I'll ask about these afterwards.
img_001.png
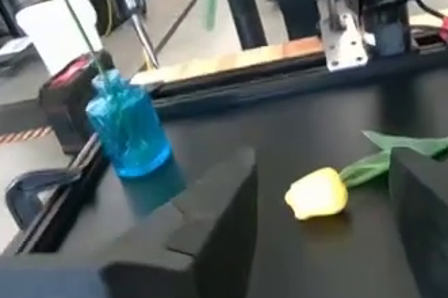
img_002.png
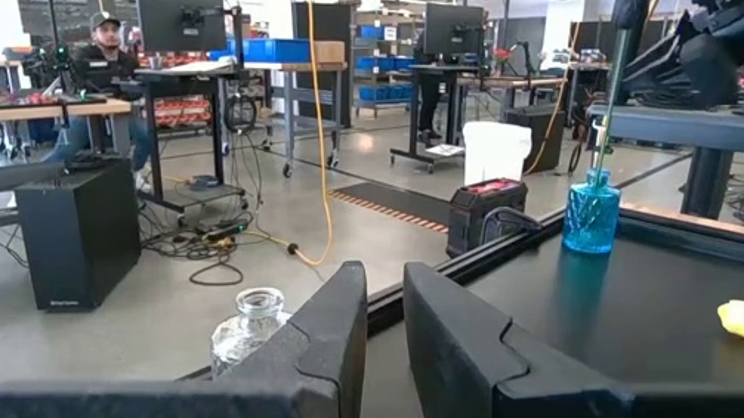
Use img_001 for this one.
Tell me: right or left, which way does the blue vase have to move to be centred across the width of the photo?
right
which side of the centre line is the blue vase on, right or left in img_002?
right
